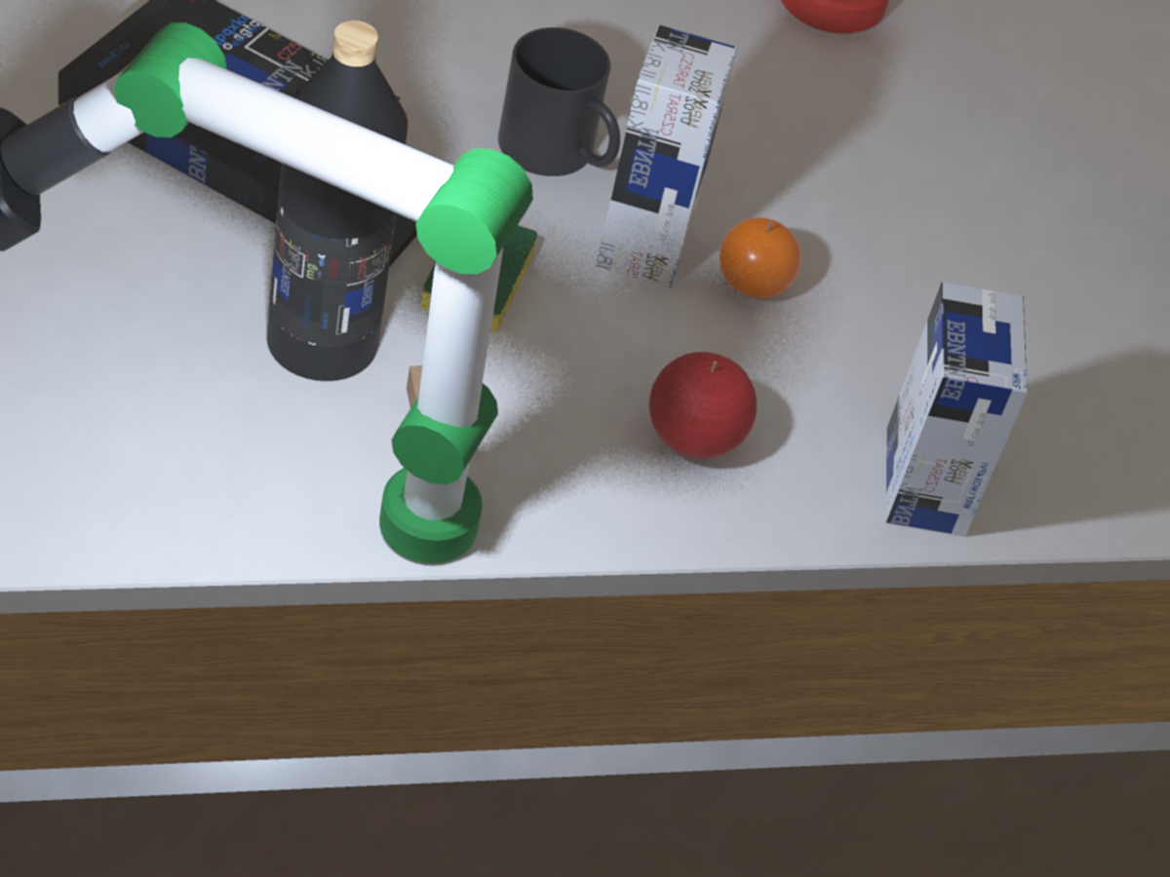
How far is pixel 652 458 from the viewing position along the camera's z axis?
1911mm

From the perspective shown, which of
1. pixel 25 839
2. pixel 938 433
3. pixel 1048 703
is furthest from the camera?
pixel 1048 703

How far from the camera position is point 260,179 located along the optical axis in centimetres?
199.5

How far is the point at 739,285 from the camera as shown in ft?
6.619

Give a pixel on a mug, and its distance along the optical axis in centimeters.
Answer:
(563, 114), 205.1 centimeters

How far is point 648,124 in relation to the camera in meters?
1.916

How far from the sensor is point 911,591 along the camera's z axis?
9.771 ft

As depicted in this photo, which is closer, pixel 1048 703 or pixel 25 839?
pixel 25 839

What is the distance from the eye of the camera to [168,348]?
1.908m

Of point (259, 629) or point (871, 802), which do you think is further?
point (259, 629)

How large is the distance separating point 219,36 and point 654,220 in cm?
42.0

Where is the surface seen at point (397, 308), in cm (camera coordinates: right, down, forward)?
(-15.0, -10.4, 197.4)

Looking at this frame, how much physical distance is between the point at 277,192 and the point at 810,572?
1.740 ft

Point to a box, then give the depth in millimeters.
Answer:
[665,155], 1935 millimeters

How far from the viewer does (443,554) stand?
1800mm

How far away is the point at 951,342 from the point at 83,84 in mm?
755

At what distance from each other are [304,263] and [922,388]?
0.470 meters

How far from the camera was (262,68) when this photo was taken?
208.3cm

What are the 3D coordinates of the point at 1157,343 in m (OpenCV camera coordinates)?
(0.485, -0.080, 2.084)
